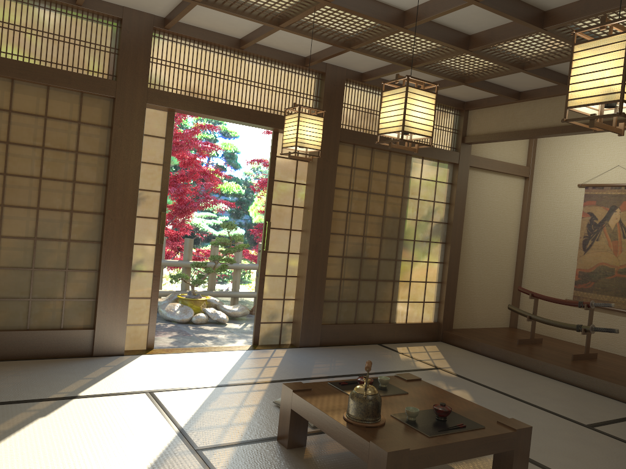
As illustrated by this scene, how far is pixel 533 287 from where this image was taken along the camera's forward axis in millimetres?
7341

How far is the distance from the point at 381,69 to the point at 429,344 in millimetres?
3218

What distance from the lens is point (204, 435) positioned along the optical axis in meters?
3.24

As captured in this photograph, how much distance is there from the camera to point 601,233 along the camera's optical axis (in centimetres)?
657

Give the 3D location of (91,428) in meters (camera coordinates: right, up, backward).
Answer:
(-1.30, -1.14, -3.18)

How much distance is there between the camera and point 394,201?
6.35m

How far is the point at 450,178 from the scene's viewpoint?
679 centimetres

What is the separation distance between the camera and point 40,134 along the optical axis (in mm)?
4406

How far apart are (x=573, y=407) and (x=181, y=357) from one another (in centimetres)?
339

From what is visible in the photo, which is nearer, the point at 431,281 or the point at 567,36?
the point at 567,36

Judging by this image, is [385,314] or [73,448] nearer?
[73,448]

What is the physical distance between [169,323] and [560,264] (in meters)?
5.05

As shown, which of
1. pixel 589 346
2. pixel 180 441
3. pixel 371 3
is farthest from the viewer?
pixel 589 346

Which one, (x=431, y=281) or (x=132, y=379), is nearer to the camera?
(x=132, y=379)

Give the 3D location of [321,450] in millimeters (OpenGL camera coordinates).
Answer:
(52, -1270, -3177)

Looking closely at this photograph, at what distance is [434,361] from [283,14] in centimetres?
368

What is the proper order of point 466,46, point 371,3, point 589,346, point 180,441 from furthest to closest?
point 589,346 → point 466,46 → point 371,3 → point 180,441

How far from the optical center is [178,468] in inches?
110

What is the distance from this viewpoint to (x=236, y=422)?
3488 mm

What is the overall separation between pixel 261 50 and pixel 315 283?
7.90ft

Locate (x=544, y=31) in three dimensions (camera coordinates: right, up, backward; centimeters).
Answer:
(171, 150, -400)

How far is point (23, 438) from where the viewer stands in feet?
9.71

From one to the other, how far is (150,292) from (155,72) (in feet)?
6.56
